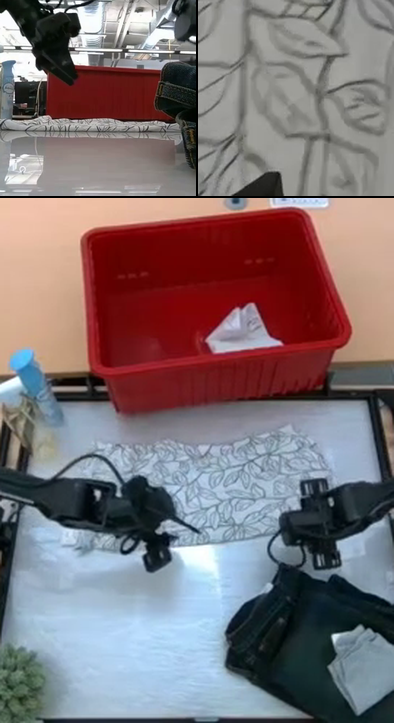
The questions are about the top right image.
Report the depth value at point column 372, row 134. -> about 213mm
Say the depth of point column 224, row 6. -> about 241mm
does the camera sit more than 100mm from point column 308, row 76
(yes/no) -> yes
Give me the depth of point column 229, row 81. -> about 225mm
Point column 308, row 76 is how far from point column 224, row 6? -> about 65mm
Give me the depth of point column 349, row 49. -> about 231mm
